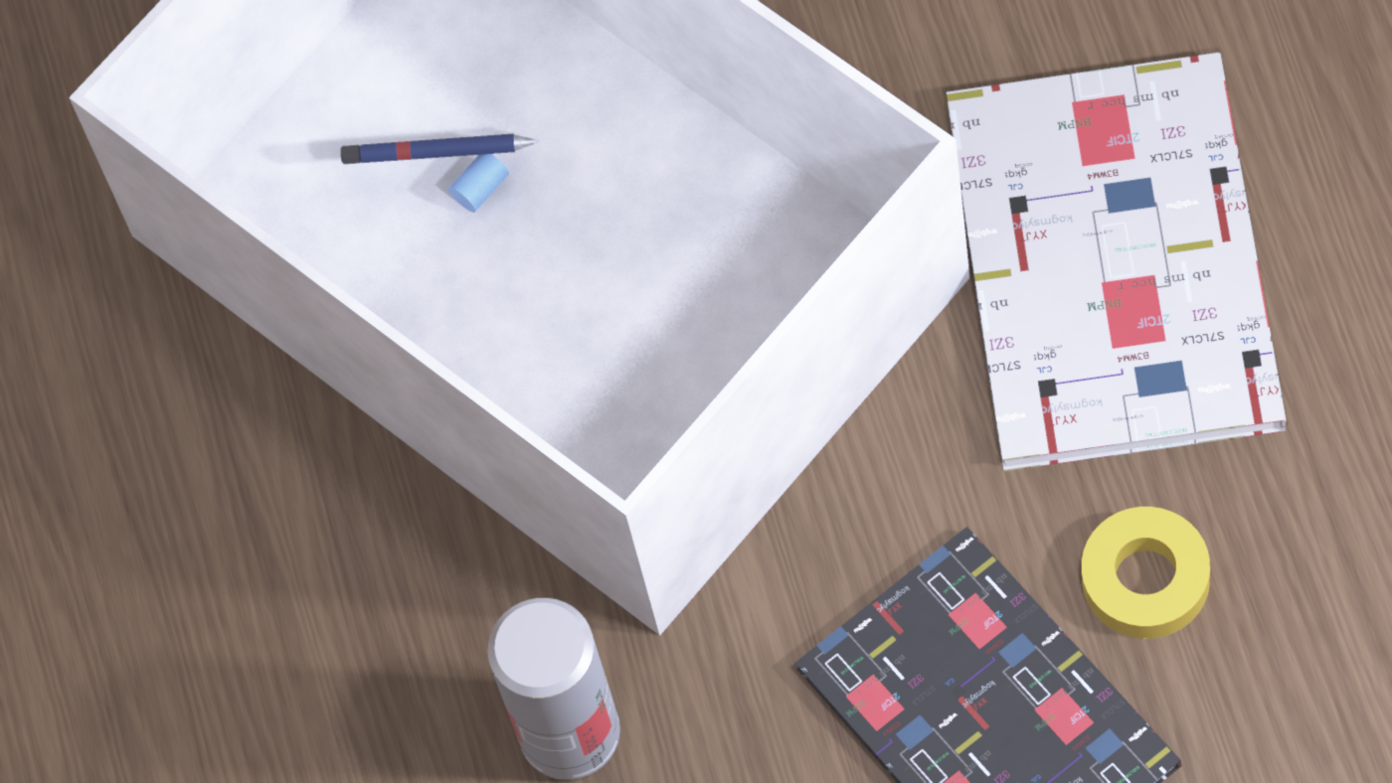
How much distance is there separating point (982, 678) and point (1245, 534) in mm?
160

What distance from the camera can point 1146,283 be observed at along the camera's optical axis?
2698 mm

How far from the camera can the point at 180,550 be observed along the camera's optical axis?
270.5 centimetres

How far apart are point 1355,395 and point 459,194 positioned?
1.623ft

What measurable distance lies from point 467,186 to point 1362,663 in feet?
1.80

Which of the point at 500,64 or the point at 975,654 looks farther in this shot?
the point at 500,64

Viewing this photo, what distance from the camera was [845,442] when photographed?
2695 mm

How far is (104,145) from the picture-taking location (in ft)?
8.71

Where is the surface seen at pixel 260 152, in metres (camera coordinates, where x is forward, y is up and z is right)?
(2.792, 0.132, -0.240)

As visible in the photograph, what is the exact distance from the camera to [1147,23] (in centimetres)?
277.6

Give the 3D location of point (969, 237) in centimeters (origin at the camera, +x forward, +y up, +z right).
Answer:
(271.8, 8.2, 14.7)

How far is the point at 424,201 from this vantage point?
2771 mm

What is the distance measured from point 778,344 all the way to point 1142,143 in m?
0.30

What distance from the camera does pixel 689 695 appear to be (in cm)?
264.6

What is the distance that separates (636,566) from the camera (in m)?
2.58

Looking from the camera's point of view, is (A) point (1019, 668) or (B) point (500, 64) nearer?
(A) point (1019, 668)
